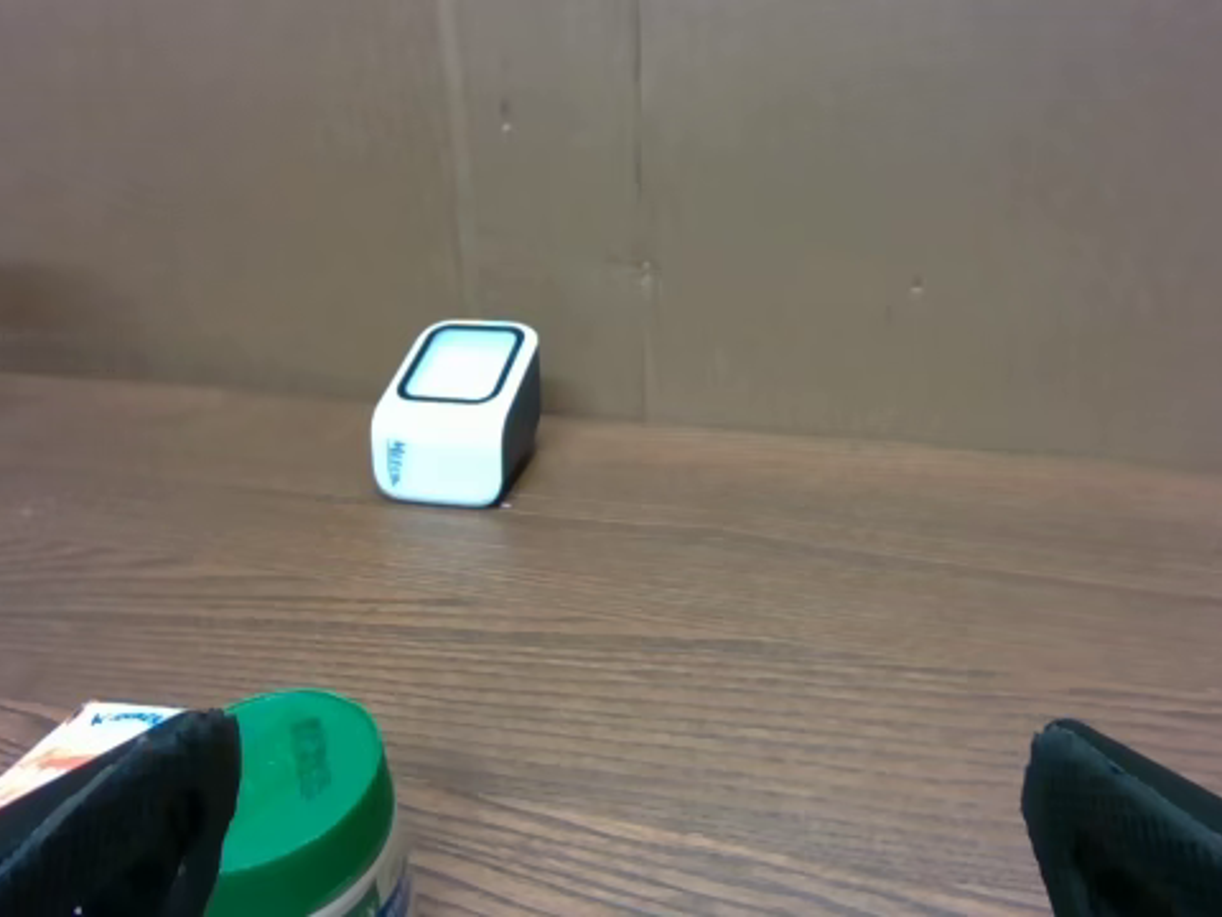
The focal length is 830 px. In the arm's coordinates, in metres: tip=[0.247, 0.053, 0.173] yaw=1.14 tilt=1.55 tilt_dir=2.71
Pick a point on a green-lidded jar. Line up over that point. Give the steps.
Green-lidded jar: at (316, 852)
Going straight down, the gripper lands: below the image
Error right in the image ≈ -0.083 m
Error up in the image ≈ 0.073 m
Image right, in the arm's axes = (cos(yaw), sin(yaw)) = (cos(1.14), sin(1.14)) = (0.418, 0.909)
Image up, in the arm's axes = (-sin(yaw), cos(yaw)) = (-0.909, 0.418)
Move = error right × image right + error up × image up = -0.083 × (0.418, 0.909) + 0.073 × (-0.909, 0.418) = (-0.101, -0.045) m
Goal = tip + move = (0.247, 0.053) + (-0.101, -0.045) = (0.146, 0.008) m
Length of the move = √((-0.101)² + (-0.045)²) = 0.111 m
Already lined up (within 0.02 m)? 0.111 ≥ 0.02, so no
